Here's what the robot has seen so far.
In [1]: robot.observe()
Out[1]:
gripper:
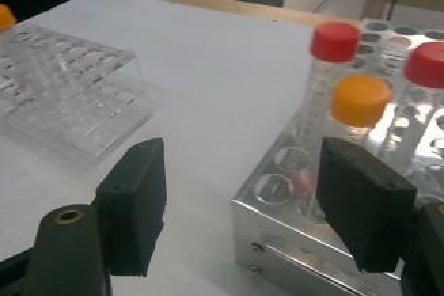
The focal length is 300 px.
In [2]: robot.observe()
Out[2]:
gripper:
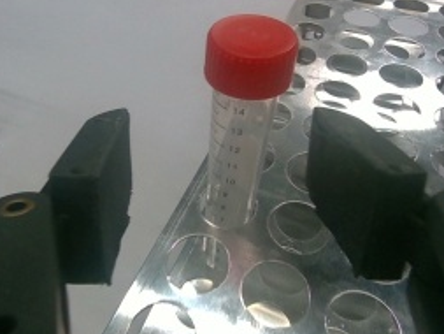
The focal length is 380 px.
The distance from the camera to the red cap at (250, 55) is 8 centimeters.
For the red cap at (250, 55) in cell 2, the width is 2 centimeters.
